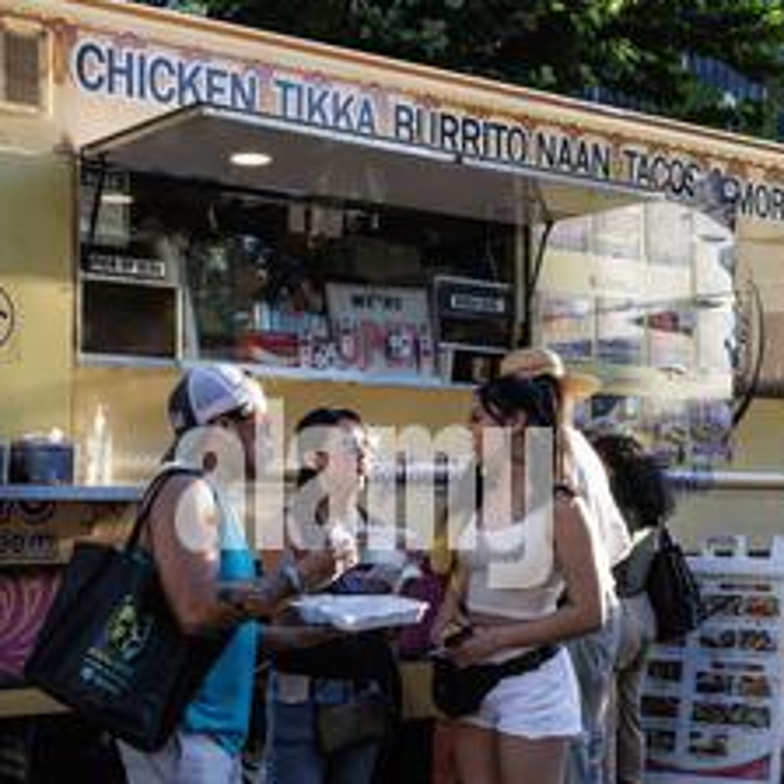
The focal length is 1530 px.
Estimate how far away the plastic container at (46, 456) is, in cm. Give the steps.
Endpoints: (10, 461), (74, 461)
Actual size ≈ 24.8 cm
Apparent size = 74 - 10 = 64 px
Depth = focal length · actual size / apparent size = 1530 · 24.8 / 64 = 592.9 cm
